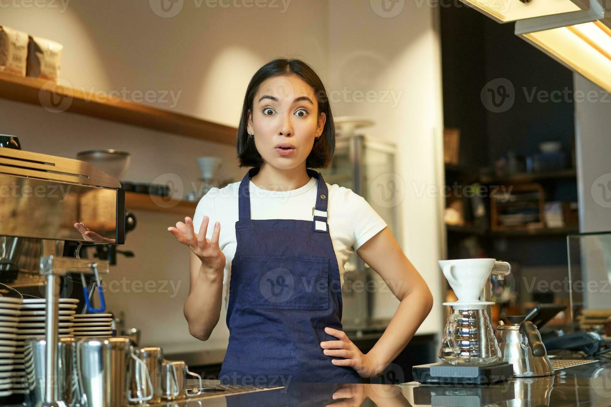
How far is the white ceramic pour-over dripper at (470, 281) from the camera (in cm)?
132.3
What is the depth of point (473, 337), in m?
1.327
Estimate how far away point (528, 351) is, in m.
1.485
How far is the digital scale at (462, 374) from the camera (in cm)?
129.2
